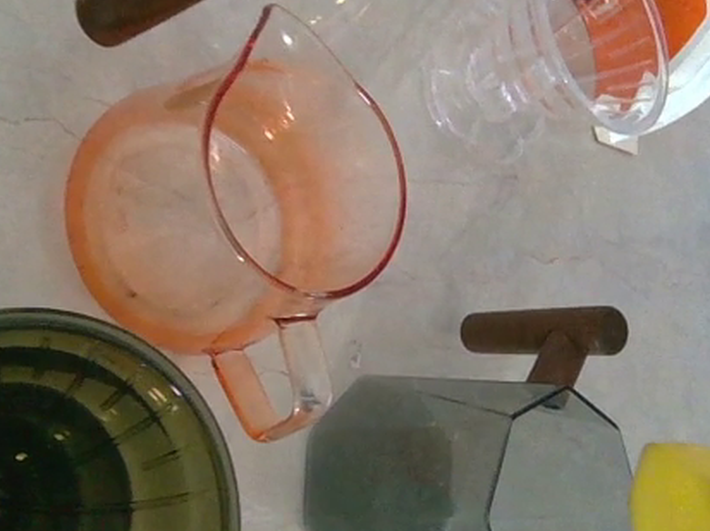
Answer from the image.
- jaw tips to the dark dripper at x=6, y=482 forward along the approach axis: 3.1 in
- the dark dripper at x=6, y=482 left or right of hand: left
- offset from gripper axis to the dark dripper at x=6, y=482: 3.3 in to the left; 3.3 in down
